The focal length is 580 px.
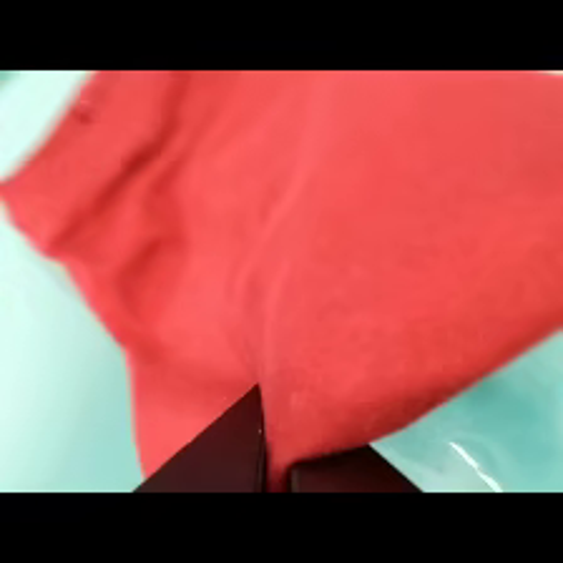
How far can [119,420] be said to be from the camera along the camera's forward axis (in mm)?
345

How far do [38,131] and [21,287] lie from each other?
106 millimetres

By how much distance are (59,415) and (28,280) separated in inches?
3.58

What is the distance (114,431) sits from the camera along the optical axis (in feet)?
1.133

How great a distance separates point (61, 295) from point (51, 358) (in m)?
0.041

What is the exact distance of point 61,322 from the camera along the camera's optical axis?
0.367 metres

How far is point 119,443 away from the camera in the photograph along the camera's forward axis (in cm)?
34.2

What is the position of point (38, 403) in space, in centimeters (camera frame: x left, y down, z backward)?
(13.0, 5.8, -36.6)

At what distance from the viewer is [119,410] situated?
13.60 inches

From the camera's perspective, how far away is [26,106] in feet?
1.310

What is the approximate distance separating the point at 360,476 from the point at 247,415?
0.037 metres

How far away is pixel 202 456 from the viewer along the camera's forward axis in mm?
116

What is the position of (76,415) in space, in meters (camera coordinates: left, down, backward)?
(0.104, 0.064, -0.356)

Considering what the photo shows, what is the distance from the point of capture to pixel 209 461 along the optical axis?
114 millimetres

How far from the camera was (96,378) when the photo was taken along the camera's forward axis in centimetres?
35.4

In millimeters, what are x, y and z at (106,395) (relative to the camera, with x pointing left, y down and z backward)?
(84, 51, -350)
